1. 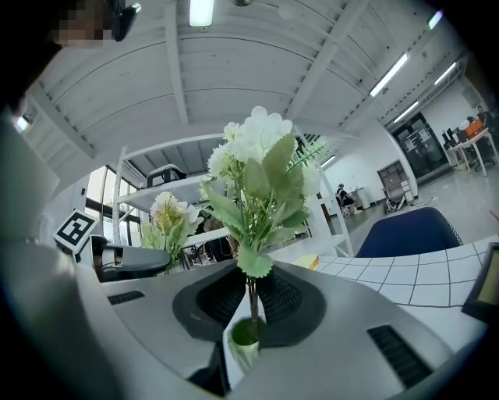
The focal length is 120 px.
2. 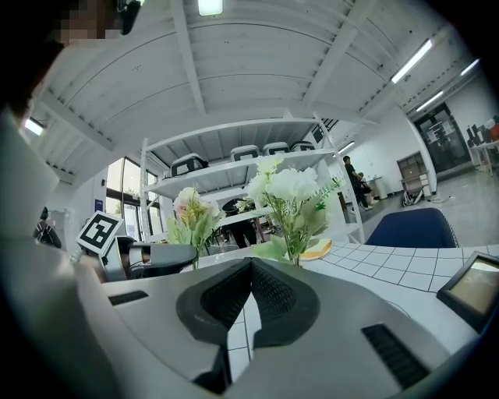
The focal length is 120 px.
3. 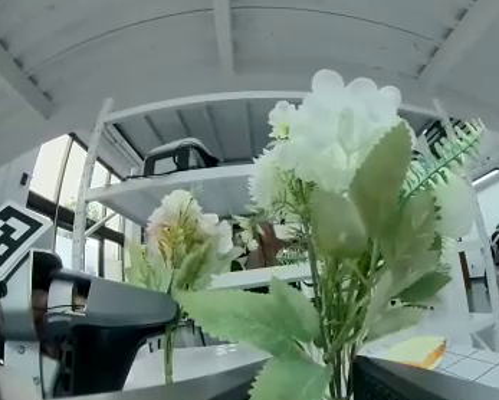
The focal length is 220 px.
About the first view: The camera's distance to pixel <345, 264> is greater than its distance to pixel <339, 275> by 4.0cm.
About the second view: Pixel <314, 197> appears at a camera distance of 16.6cm.
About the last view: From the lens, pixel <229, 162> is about 165.0cm away.
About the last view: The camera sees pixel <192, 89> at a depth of 200.6cm.
